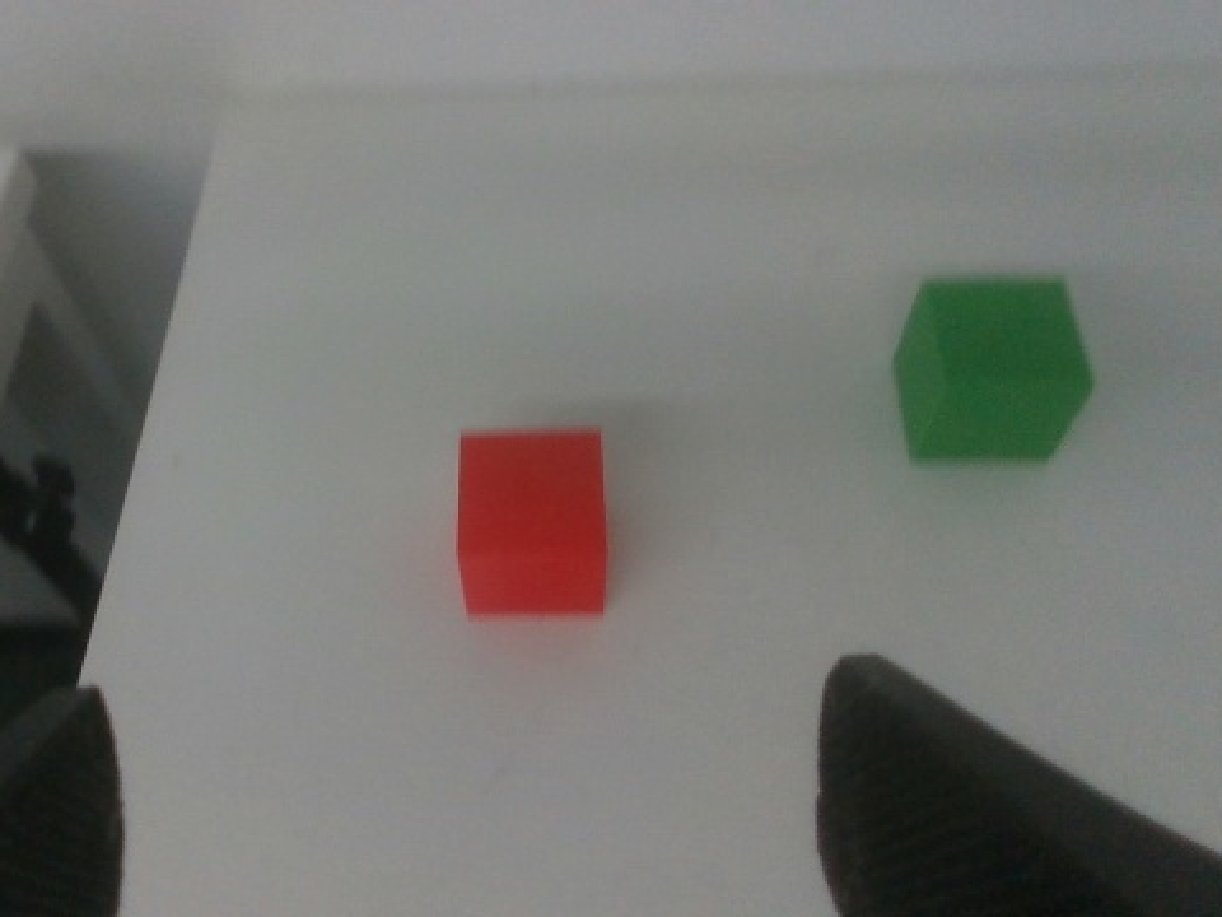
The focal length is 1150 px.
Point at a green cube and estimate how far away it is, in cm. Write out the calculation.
Location: (994, 380)
Edges: (894, 369), (1088, 369)
Size in pixels = 1088 - 894 = 194 px
Real size: about 7.0 cm
Distance = focal length * real size / size in pixels = 1150 * 7.0 / 194 = 41.5 cm
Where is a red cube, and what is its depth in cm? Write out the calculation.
Location: (530, 548)
Edges: (532, 431), (532, 612)
Size in pixels = 612 - 431 = 181 px
Real size: about 6.6 cm
Distance = focal length * real size / size in pixels = 1150 * 6.6 / 181 = 41.9 cm
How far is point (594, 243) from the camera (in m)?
0.527
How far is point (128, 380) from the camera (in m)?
0.781
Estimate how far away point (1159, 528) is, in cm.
41.9
